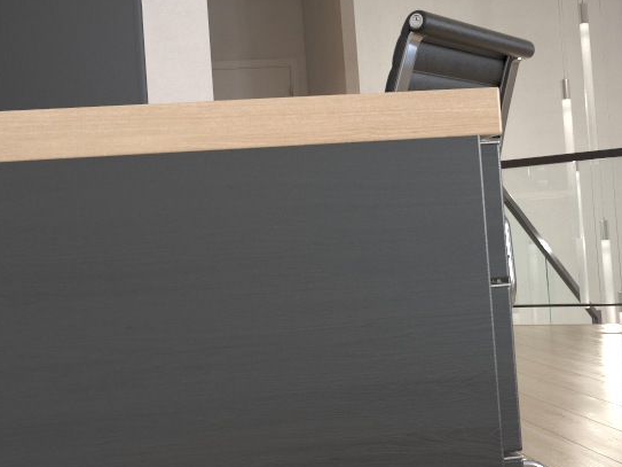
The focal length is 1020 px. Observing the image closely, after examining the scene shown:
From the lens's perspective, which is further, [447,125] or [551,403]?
[551,403]

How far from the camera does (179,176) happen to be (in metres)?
0.85

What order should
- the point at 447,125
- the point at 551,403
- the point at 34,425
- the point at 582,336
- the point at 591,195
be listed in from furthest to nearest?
the point at 591,195
the point at 582,336
the point at 551,403
the point at 447,125
the point at 34,425

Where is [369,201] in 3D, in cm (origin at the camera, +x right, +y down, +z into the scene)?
(5, -3, 88)

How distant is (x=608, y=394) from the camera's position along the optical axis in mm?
3613

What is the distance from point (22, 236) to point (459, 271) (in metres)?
0.37

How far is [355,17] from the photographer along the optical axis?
23.1 feet

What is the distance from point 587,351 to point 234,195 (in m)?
4.18

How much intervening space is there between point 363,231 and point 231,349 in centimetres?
15

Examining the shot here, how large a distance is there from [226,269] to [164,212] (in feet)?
0.23

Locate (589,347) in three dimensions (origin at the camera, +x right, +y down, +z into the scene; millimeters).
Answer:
(1338, 544, 4934)

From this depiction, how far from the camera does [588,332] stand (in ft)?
18.3

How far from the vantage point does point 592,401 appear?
3.50 meters

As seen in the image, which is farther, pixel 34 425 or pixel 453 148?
pixel 453 148

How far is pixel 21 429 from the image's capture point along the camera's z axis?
0.82 metres

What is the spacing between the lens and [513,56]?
2.01 meters

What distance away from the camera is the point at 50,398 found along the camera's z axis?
0.83 metres

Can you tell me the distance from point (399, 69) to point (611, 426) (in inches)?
69.5

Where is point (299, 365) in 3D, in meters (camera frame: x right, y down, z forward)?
(-0.01, 0.11, 0.86)

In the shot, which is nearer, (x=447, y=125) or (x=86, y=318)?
(x=86, y=318)

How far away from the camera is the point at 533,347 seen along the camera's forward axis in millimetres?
5079

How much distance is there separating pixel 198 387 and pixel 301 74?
786cm

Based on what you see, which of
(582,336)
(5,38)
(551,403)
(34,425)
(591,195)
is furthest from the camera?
(591,195)
